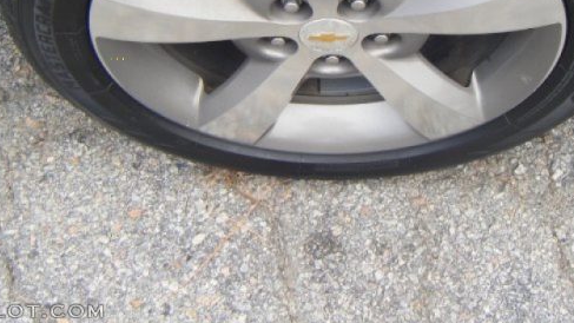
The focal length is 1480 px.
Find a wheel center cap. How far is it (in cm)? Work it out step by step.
Location: (328, 35)
Endpoints: (299, 34), (357, 37)
Span in the image = √((357 - 299)² + (37 - 34)²) = 58 px
True span ≈ 6.2 cm
Distance from the camera = focal length × true span / span in the image = 1480 × 6.2 / 58 = 158.2 cm
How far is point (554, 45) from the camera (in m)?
1.57
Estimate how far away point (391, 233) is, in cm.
175.0
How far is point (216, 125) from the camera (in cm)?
168.3
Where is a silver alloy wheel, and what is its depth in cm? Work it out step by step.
Location: (329, 31)
Endpoints: (88, 27), (562, 34)
Span in the image = √((562 - 88)² + (34 - 27)²) = 474 px
True span ≈ 50.5 cm
Distance from the camera = focal length × true span / span in the image = 1480 × 50.5 / 474 = 157.7 cm
